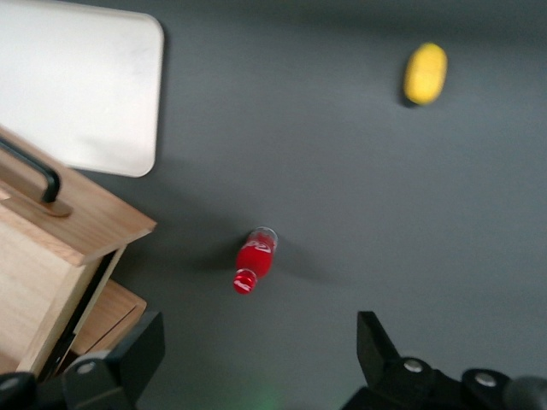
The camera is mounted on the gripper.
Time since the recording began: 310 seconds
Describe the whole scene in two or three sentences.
A gray surface holds a small red bottle near the middle and a yellow rounded object toward the upper right. On the left are a wooden box-like piece with a black handle and a pale flat panel with rounded corners. Black gripper parts show along the bottom edge.
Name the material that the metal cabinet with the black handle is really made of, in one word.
Wood
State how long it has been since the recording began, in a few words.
310 seconds
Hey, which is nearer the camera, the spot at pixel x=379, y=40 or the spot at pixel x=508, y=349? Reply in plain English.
The spot at pixel x=379, y=40 is the nearer one.
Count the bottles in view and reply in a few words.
One bottle
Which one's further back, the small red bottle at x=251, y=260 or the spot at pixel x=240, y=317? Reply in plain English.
Farther: the spot at pixel x=240, y=317
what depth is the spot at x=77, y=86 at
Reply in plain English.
It's 577 millimetres away.
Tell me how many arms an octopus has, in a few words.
Eight arms
